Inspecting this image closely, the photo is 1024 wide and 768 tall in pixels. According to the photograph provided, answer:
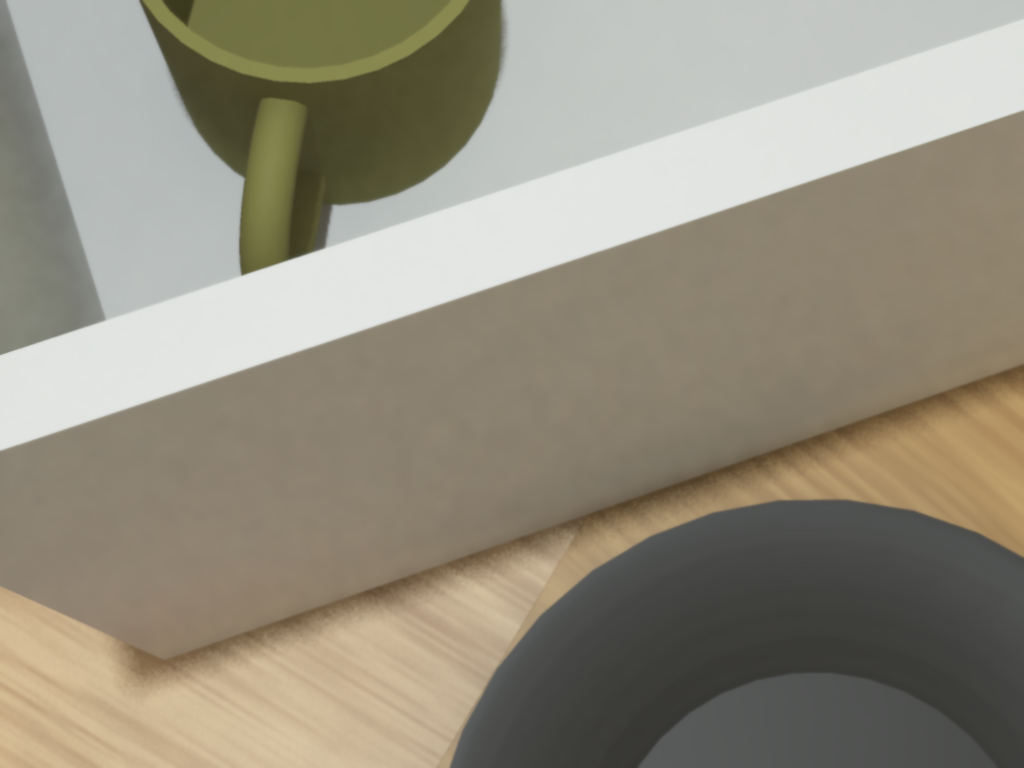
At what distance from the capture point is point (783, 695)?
418mm

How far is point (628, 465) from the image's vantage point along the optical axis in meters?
0.38

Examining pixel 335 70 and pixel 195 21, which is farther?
pixel 195 21

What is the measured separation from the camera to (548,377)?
27.1 cm

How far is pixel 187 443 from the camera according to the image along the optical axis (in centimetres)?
23.5

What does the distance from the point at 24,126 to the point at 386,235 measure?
214mm

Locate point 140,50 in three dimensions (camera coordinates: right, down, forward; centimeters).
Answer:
(-8.7, -7.8, 44.9)

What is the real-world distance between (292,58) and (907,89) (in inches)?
9.83

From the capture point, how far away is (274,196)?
1.221 feet

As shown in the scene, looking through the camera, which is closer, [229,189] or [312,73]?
[312,73]

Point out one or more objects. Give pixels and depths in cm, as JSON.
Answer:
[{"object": "mug", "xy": [335, 110], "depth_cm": 38.2}]

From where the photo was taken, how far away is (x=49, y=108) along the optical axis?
446mm

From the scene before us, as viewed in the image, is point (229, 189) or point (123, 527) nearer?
point (123, 527)

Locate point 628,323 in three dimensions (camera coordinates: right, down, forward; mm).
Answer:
(16, -8, 255)

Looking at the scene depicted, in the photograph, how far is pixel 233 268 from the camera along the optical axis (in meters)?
0.44

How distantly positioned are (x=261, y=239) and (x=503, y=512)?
7.2 cm

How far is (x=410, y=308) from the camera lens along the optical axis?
0.21 meters

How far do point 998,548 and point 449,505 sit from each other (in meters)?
0.13
